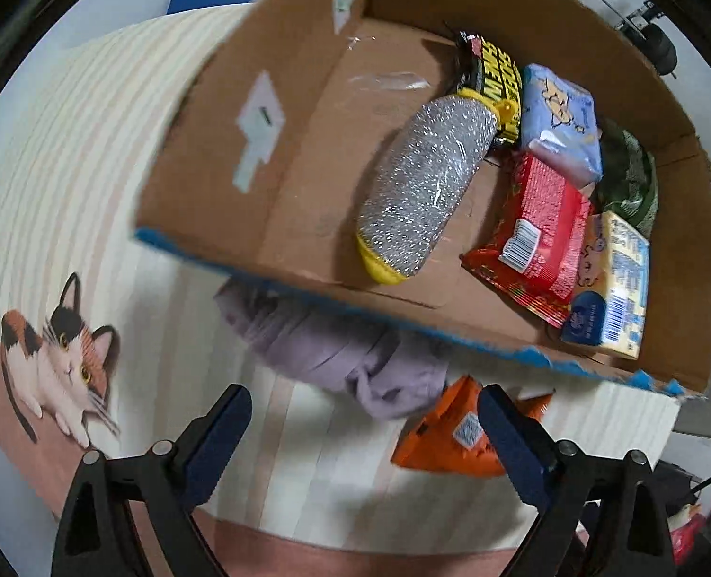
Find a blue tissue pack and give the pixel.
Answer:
(560, 124)

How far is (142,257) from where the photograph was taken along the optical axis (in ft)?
0.680

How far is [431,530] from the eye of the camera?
0.690ft

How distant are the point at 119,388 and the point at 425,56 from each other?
437 millimetres

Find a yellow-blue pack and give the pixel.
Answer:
[612,285]

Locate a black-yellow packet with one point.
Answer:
(494, 77)

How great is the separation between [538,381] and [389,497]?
0.168 metres

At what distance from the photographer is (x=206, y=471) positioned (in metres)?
0.067

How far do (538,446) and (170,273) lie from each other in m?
0.261

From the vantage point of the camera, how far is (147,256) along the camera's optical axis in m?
0.208

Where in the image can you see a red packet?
(537, 228)

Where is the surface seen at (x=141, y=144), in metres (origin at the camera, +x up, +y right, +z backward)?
(0.150, -0.219, -0.210)

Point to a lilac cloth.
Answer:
[342,356]

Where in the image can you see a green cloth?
[631,181]

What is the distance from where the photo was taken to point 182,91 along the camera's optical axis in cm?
21.5

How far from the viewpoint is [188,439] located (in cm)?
7.0

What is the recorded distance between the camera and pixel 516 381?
0.207 m

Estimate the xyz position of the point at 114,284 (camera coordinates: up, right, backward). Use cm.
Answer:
(0.7, -22.4, -20.2)

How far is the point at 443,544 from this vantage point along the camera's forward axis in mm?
211

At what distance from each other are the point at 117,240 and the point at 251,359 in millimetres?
179
